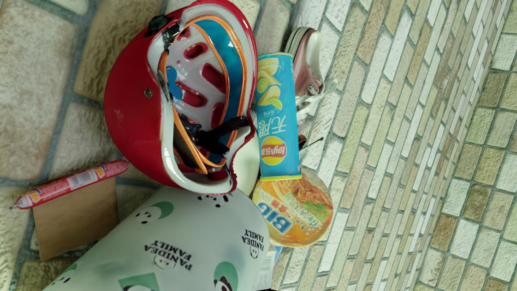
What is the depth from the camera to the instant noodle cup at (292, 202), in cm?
80.6
